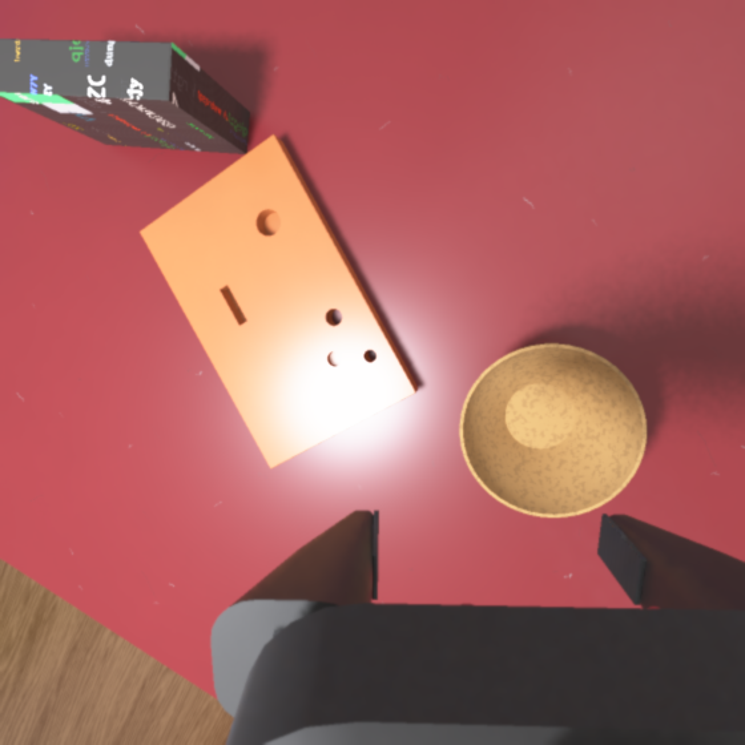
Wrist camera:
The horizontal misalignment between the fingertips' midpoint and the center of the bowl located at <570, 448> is 4 centimetres.
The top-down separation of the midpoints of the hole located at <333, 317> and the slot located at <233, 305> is 7 centimetres.
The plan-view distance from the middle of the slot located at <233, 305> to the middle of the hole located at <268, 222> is 6 centimetres.
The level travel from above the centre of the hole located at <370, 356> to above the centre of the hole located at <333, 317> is 3 centimetres.
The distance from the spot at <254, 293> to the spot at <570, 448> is 23 centimetres.
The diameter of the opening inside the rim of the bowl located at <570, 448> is 9 centimetres.
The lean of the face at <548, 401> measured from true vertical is 90 degrees.
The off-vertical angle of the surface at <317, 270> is 90 degrees.
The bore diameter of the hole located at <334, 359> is 1 centimetre.
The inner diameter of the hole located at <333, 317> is 1 centimetre.
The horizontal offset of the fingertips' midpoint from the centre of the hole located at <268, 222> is 19 centimetres.
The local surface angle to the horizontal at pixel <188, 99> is 90 degrees.
